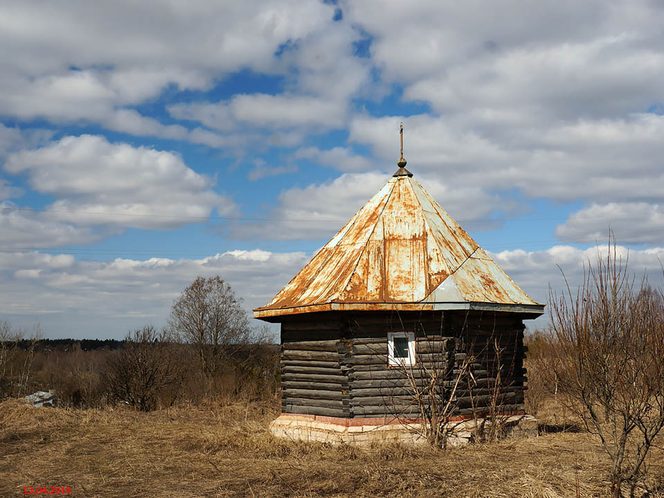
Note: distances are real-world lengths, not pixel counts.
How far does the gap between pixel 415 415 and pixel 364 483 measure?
3.38m

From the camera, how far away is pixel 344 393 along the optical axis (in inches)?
487

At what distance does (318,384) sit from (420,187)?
5910 mm

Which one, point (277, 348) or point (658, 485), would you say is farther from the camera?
point (277, 348)

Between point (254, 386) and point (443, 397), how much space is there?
2082cm

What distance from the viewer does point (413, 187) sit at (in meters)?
15.2

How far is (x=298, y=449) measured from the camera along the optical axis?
1167 cm

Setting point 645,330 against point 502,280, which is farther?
point 502,280

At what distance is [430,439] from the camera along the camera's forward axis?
11727 millimetres

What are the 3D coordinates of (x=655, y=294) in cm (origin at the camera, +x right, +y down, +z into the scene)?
(445, 63, 807)

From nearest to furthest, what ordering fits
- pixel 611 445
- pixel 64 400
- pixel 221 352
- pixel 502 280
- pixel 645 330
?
pixel 645 330, pixel 611 445, pixel 502 280, pixel 64 400, pixel 221 352

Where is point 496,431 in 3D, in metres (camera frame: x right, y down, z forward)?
(3.49, 3.88, 12.49)

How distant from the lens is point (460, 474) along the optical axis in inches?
365

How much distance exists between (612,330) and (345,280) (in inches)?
259

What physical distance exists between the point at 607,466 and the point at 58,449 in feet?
36.5

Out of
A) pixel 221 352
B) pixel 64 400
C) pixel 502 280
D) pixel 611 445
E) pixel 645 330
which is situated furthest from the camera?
pixel 221 352

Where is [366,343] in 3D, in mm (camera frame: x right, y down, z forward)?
(735, 1999, 12446)

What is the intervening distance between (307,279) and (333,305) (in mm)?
2541

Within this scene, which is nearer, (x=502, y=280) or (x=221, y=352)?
(x=502, y=280)

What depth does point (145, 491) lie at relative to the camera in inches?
364

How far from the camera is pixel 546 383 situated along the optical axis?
21654 mm

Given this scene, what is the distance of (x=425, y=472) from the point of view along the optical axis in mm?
9462

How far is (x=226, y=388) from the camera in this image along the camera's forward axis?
93.2 ft
